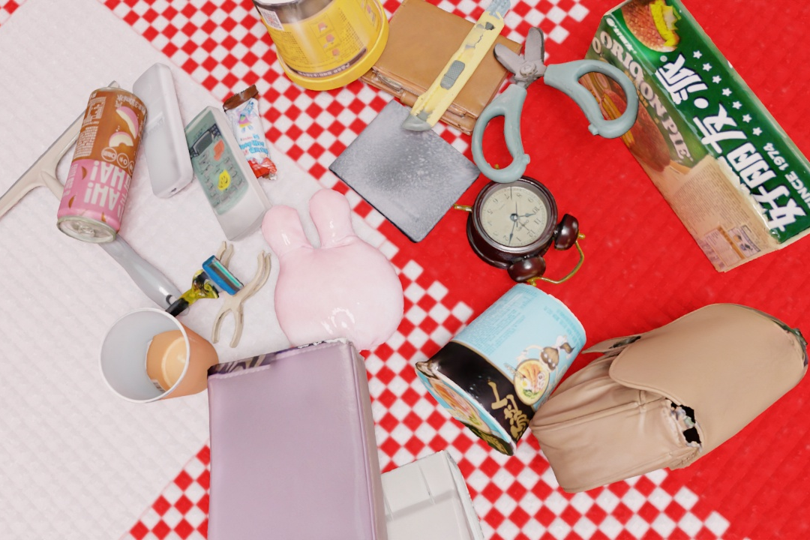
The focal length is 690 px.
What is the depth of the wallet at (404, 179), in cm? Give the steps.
Edge pixels: (362, 131), (450, 207)
True span across the line of sight ≈ 11.6 cm
Apparent span = √((450 − 362)² + (207 − 131)²) = 116 px
Distance from the camera = focal length × true span ÷ apparent span = 690 × 11.6 ÷ 116 = 69.0 cm
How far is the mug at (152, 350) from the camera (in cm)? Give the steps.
Edge pixels: (100, 356), (218, 357)
True span across the line of sight ≈ 10.6 cm
Apparent span = √((218 − 100)² + (357 − 356)²) = 118 px
Distance from the camera = focal length × true span ÷ apparent span = 690 × 10.6 ÷ 118 = 62.0 cm
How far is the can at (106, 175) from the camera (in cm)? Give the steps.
Edge pixels: (121, 89), (83, 241)
True span across the line of sight ≈ 15.3 cm
Apparent span = √((121 − 83)² + (241 − 89)²) = 157 px
Distance from the camera = focal length × true span ÷ apparent span = 690 × 15.3 ÷ 157 = 67.2 cm
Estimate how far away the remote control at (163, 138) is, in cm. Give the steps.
Edge pixels: (150, 67), (174, 194)
True span across the line of sight ≈ 13.4 cm
Apparent span = √((174 − 150)² + (194 − 67)²) = 129 px
Distance from the camera = focal length × true span ÷ apparent span = 690 × 13.4 ÷ 129 = 71.7 cm
